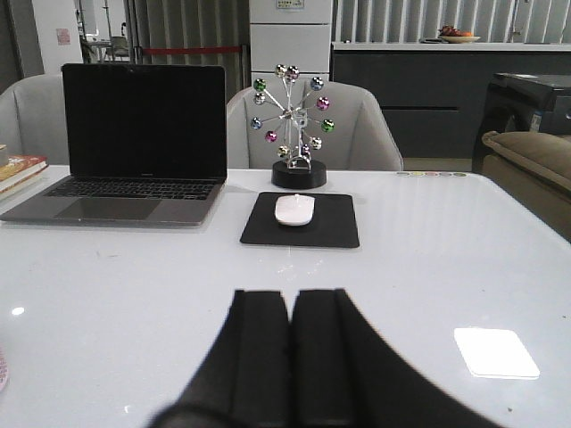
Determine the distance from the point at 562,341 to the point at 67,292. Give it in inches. Approximately 19.7 inches
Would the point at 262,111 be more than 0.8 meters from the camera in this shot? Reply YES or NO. YES
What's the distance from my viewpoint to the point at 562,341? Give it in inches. Approximately 16.1 inches
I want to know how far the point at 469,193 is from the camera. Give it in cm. Approximately 77.3 centimeters
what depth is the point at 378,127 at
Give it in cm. Approximately 96.7 centimeters
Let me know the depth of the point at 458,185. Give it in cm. Approximately 81.2 centimeters
